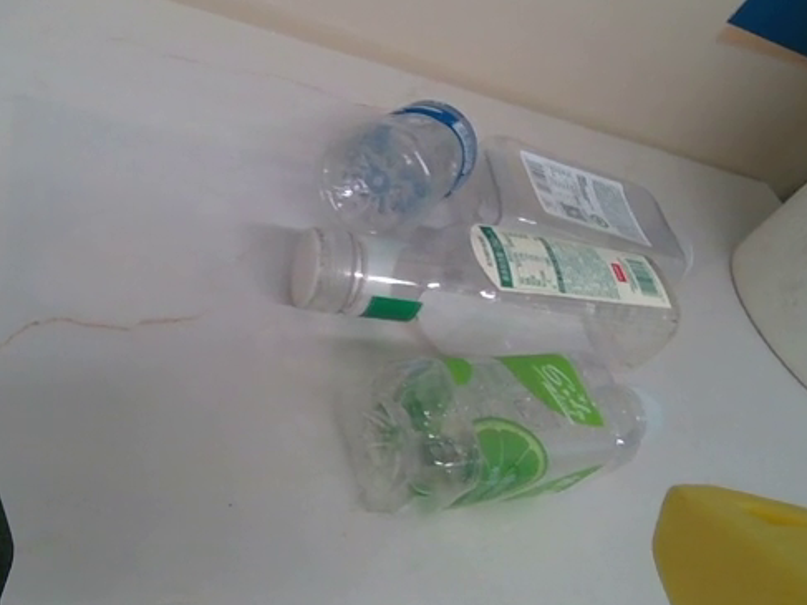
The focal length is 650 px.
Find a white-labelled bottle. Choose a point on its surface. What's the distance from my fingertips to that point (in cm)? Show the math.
Where the fingertips would meet: pixel (329, 520), depth ≈ 9.4 cm
White-labelled bottle: pixel (489, 290), depth ≈ 30.6 cm
Ahead = object depth - fingertip depth = 30.6 - 9.4 = 21.2 cm
Right of the fingertips ≈ 7.9 cm
Down from the fingertips ≈ -2.9 cm
Straight-line distance = √(ahead² + right² + down²) = √(21.2² + 7.9² + (-2.9)²) = 22.8 cm
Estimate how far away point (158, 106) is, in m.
0.386
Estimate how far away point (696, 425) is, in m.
0.395
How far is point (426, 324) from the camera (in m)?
0.324
